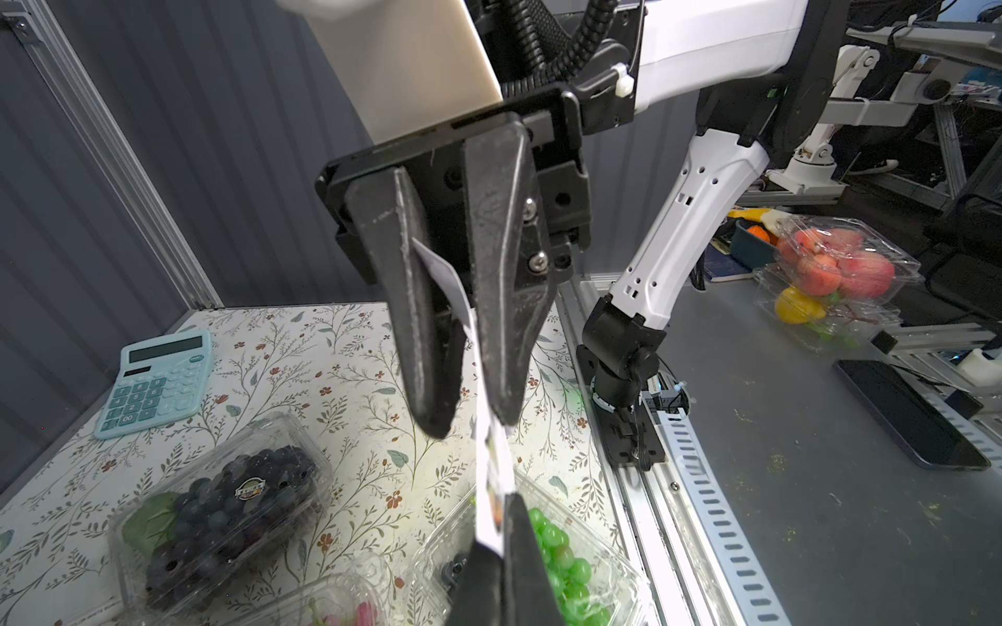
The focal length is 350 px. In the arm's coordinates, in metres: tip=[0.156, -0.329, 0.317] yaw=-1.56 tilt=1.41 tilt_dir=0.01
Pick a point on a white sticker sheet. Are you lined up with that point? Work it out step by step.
White sticker sheet: pixel (497, 489)
Where the gripper would land if lowered straight down: below the image
Gap right in the image ≈ 0.000 m
Gap up in the image ≈ -0.004 m
Image right, in the arm's axes = (cos(yaw), sin(yaw)) = (cos(-1.56), sin(-1.56)) = (0.011, -1.000)
Image up, in the arm's axes = (-sin(yaw), cos(yaw)) = (1.000, 0.011)
Move = gap right × image right + gap up × image up = 0.000 × (0.011, -1.000) + (-0.004) × (1.000, 0.011) = (-0.004, 0.000) m
Goal = tip + move = (0.156, -0.329) + (-0.004, 0.000) = (0.152, -0.329) m
Length of the move = √((-0.004)² + 0.000²) = 0.004 m
Lined up (within 0.02 m)? 0.004 < 0.02, so yes
